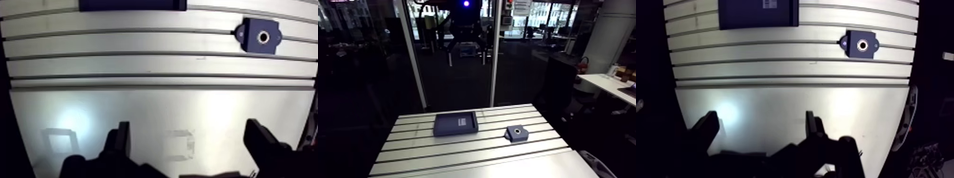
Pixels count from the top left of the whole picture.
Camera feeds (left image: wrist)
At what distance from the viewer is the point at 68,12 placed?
18.08 inches

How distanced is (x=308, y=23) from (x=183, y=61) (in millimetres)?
334

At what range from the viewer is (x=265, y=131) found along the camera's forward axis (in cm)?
14.4

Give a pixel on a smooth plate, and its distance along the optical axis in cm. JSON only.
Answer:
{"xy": [158, 116], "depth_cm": 55.4}

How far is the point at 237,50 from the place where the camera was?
0.51m

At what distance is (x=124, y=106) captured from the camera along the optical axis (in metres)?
0.54

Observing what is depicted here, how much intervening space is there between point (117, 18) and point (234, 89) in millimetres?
308

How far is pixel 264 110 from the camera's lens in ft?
1.86

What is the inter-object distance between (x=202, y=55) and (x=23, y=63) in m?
0.41

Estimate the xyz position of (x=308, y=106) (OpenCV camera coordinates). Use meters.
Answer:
(0.416, 0.044, 0.568)

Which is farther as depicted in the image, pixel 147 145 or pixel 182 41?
pixel 147 145

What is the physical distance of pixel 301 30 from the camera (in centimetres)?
49.4

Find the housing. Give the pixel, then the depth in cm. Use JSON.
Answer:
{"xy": [259, 37], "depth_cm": 47.5}

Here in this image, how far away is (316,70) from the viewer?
1.766ft

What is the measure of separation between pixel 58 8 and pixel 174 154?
1.487 ft

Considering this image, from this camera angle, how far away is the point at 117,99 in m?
0.53

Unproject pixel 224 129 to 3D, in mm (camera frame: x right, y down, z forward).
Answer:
(166, 101, 582)

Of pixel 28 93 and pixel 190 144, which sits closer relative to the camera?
pixel 28 93

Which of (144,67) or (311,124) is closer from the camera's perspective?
(144,67)

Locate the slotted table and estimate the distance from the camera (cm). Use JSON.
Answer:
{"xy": [132, 60], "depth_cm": 50.9}
